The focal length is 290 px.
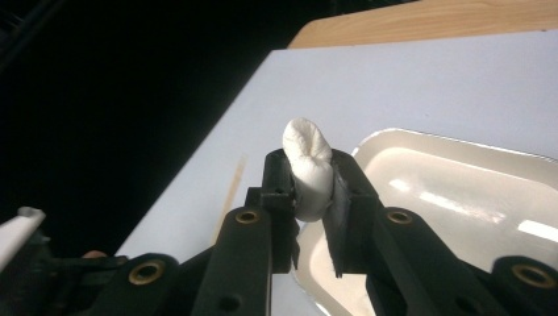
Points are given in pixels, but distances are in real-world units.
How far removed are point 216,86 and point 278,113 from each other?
636 mm

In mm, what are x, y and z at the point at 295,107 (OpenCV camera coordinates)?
(23, -69, 391)

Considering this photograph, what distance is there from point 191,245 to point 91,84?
0.75 m

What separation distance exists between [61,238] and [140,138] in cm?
43.8

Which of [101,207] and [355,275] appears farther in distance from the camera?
[101,207]

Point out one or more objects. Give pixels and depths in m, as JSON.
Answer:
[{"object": "white marshmallow", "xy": [305, 149], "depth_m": 0.102}]

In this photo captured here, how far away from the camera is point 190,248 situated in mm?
365

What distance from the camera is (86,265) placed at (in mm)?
213

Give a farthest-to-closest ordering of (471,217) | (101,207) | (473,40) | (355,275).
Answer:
(101,207) → (473,40) → (355,275) → (471,217)

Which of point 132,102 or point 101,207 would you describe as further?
point 101,207

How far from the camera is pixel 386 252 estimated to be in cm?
6.5

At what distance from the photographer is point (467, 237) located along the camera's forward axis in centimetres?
18.0

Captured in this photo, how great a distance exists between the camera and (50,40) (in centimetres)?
80.0

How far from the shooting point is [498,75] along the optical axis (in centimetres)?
22.9

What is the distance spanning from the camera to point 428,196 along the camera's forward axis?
210mm

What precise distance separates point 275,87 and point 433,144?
286 mm

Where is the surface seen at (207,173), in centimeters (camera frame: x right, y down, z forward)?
(-11.1, 2.4, 44.5)

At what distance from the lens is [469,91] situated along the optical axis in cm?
23.8
